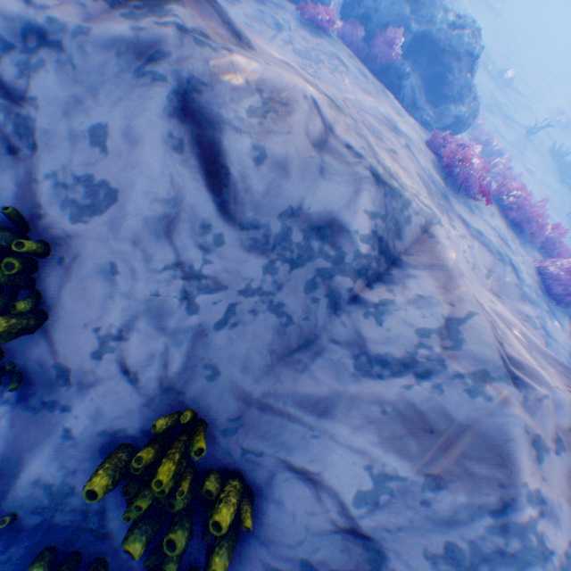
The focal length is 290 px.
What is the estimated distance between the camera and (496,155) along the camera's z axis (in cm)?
1353

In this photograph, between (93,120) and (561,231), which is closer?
(93,120)

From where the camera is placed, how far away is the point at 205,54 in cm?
253

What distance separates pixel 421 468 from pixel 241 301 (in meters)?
2.15

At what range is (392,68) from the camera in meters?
8.78

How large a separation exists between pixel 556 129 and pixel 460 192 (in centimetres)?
2120

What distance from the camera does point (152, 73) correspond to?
2.43 m

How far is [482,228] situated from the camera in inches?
263

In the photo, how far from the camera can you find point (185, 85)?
2.47 metres

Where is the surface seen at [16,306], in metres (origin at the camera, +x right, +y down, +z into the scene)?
(-2.29, 0.18, 2.44)

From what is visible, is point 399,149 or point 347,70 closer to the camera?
point 399,149

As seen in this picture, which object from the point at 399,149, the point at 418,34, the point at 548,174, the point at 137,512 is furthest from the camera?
the point at 548,174

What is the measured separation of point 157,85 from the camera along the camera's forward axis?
2.41 m

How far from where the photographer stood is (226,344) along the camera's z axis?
2.71 meters

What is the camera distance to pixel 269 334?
2729 mm

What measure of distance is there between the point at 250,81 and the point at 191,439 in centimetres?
323

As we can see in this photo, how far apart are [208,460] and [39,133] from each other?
327 cm

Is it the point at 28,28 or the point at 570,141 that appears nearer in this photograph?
the point at 28,28

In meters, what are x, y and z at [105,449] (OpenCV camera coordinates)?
(-1.70, 1.55, 2.71)

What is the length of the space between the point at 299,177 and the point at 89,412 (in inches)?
117

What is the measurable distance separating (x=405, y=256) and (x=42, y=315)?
367 centimetres

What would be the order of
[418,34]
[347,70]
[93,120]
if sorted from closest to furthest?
[93,120] < [347,70] < [418,34]

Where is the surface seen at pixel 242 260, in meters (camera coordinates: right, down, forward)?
(-0.40, -0.23, 2.66)
